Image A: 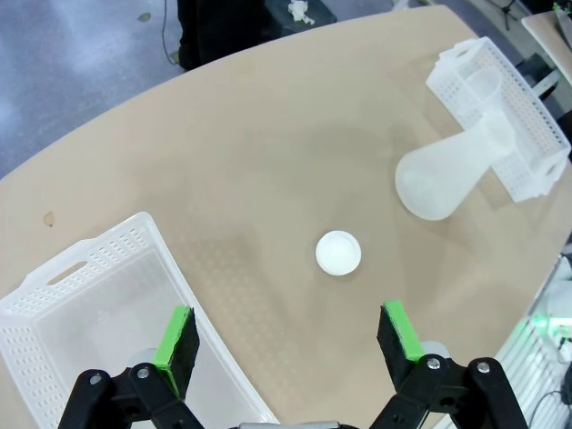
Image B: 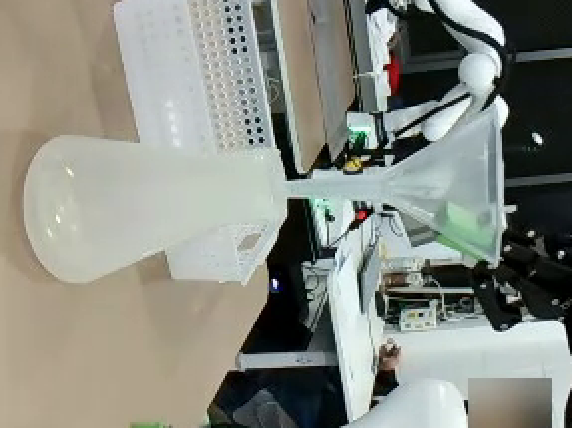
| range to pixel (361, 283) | 95.3 inches. |
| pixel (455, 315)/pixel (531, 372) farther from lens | Pixel (455, 315). |
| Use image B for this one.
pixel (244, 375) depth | 103.6 inches. |
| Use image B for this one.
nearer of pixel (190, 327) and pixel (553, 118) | Pixel (190, 327). |
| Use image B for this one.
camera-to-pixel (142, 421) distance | 23.3 inches. |
